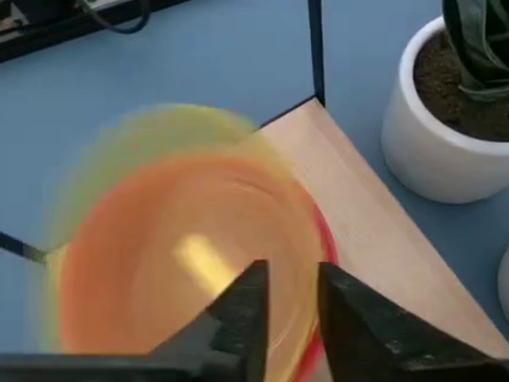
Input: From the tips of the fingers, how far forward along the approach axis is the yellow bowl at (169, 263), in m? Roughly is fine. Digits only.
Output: 0.06
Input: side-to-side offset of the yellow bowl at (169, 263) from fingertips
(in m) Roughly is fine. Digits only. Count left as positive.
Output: 0.05
